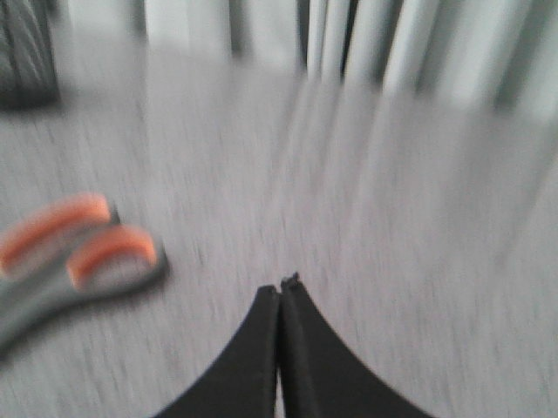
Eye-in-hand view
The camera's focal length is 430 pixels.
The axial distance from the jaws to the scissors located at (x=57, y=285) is 2.9 inches.
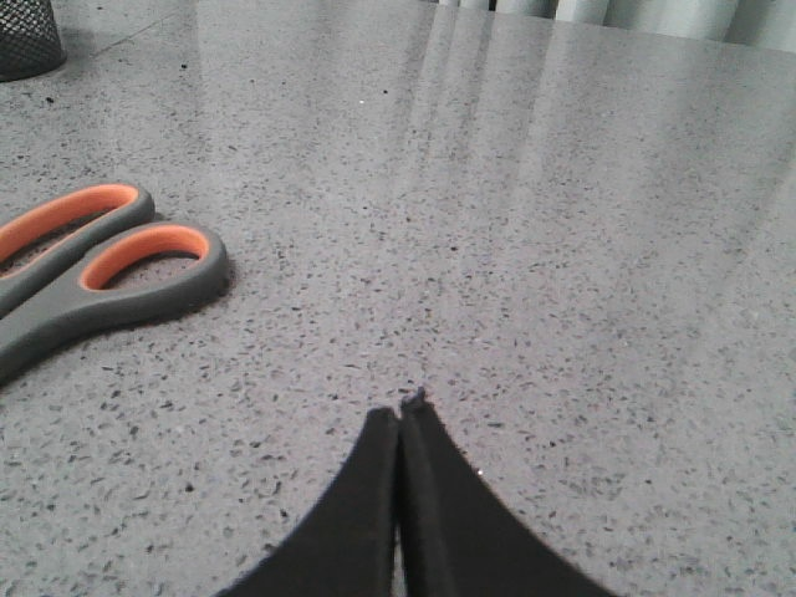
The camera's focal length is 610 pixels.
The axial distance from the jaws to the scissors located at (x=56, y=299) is 2.9 inches.
